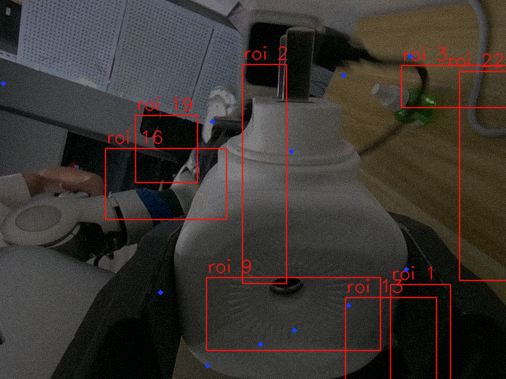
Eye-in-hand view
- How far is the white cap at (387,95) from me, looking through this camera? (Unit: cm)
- 37.0 centimetres
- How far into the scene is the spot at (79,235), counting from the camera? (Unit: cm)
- 30.6 centimetres
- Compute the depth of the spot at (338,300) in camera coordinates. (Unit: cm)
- 7.6 centimetres
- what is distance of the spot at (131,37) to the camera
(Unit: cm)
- 130.3 centimetres
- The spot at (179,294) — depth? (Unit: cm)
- 7.5 centimetres
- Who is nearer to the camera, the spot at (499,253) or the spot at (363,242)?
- the spot at (363,242)
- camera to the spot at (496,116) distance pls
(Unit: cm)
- 30.9 centimetres
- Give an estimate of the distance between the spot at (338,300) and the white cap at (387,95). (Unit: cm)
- 35.7 centimetres
